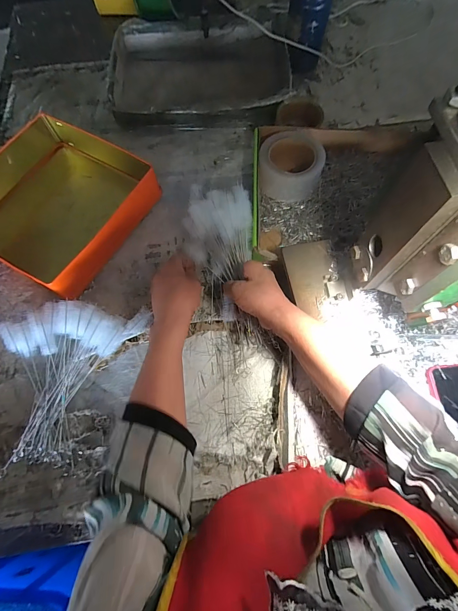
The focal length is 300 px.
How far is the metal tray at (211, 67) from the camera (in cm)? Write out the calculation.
Endpoints: (108, 72), (291, 76)
Actual span: about 38.6 cm
Span in the image = sqrt((291 - 108)^2 + (76 - 72)^2) = 183 px
Depth = focal length * actual span / span in the image = 300 * 38.6 / 183 = 63.3 cm
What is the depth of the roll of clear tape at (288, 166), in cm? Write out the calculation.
Endpoints: (292, 130), (292, 203)
Actual span: about 12.6 cm
Span in the image = 203 - 130 = 73 px
Depth = focal length * actual span / span in the image = 300 * 12.6 / 73 = 51.8 cm
